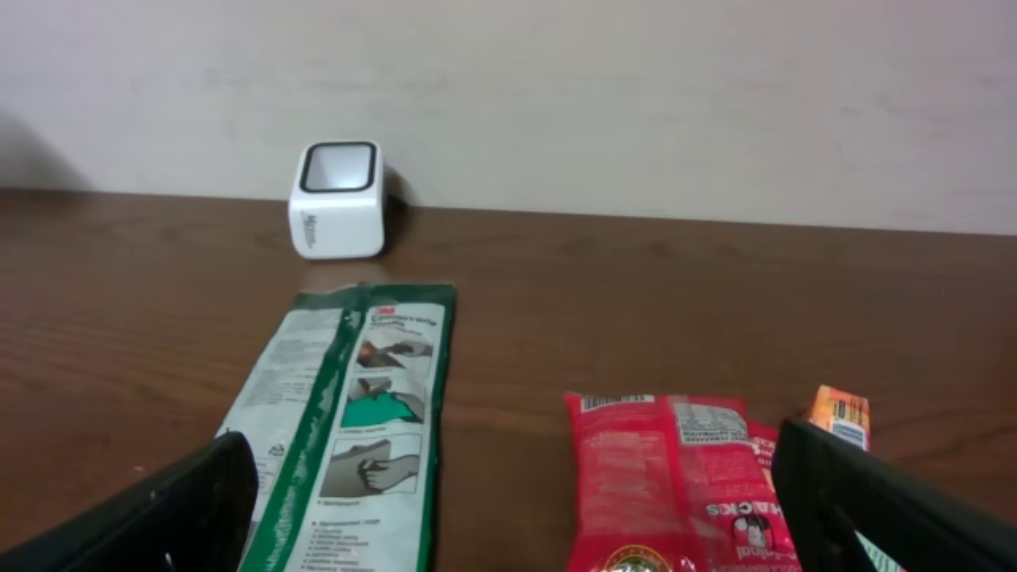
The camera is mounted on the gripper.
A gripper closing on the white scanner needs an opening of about 8.6 cm.
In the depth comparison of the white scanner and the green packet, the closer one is the green packet.
